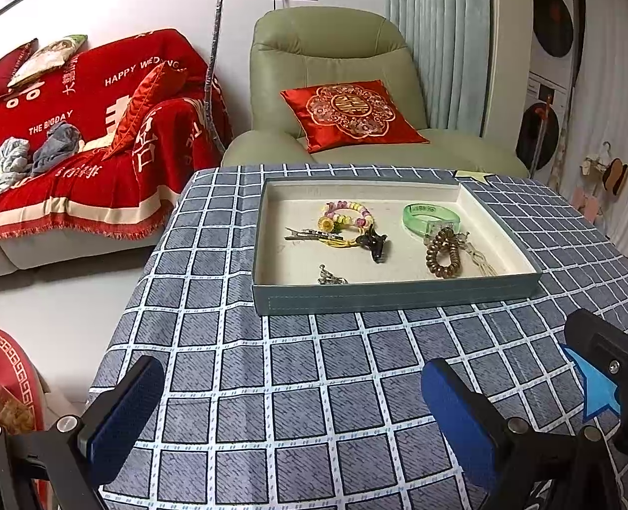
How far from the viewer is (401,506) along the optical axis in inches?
5.25

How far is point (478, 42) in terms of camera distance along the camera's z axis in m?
0.924

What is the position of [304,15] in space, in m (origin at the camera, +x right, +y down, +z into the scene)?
(-0.018, -1.060, 1.058)

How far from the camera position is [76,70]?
0.997 meters

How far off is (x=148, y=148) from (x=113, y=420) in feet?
2.980

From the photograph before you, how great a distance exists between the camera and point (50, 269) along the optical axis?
1109 millimetres

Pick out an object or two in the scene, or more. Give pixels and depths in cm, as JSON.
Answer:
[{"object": "red throw", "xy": [98, 94], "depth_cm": 108.7}]

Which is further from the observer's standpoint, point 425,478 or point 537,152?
point 537,152

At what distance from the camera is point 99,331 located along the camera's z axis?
2.920 ft

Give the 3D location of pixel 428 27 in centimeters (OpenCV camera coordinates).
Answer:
(57.5, -110.0, 111.3)

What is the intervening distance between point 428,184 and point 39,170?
1.401 metres

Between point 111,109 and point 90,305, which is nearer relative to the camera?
point 90,305

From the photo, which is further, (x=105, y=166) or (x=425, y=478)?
(x=105, y=166)

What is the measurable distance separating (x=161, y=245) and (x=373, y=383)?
273 mm

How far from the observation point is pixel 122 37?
1152mm

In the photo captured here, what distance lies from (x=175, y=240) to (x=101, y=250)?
0.890 metres

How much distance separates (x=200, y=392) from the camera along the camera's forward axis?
19.7cm

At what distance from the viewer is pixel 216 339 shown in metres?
0.238
